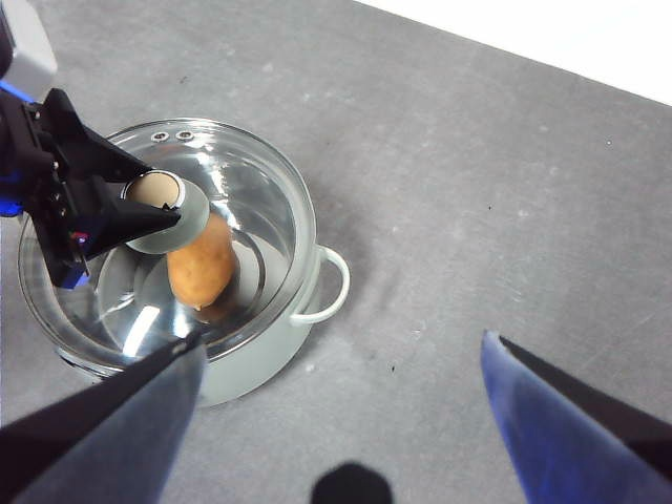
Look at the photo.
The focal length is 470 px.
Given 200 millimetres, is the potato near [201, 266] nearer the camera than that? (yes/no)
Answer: no
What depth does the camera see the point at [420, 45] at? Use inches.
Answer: around 28.5 inches
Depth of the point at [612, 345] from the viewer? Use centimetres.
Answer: around 50.3 centimetres
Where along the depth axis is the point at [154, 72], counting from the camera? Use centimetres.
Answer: around 68.3 centimetres
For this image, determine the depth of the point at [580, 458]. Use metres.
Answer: around 0.078 metres
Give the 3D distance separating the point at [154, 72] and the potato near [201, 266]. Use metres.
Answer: around 0.403 metres
